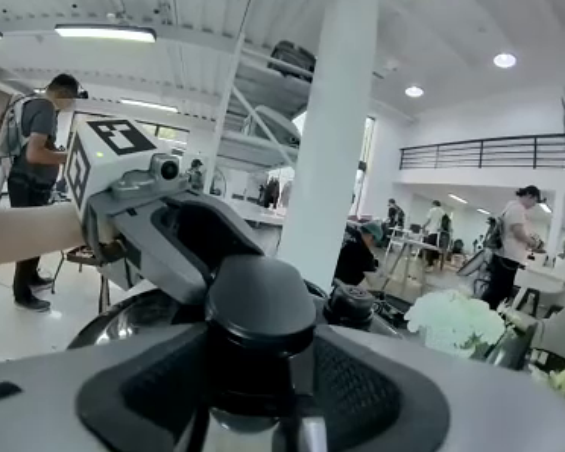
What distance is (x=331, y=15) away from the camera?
40.14 inches

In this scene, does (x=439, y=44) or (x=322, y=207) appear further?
(x=439, y=44)

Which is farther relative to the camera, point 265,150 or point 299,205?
point 265,150

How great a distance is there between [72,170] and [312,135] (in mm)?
1079

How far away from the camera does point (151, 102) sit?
3.993m

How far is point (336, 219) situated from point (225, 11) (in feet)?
7.649

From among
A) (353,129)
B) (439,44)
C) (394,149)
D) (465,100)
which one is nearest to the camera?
(353,129)

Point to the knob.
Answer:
[261, 301]

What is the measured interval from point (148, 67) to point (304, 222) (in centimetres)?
399.8

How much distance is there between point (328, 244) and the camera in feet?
3.748

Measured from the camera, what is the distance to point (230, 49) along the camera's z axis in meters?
2.190

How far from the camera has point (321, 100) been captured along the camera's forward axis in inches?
41.51

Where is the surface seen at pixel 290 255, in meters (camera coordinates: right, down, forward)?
(0.041, 0.146, 1.124)

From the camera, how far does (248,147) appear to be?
1.488m

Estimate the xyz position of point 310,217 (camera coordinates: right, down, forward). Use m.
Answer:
(0.135, -0.040, 1.098)

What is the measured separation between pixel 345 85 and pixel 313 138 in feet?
1.070

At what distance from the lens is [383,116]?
6545 mm

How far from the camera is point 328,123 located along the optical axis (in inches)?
40.94
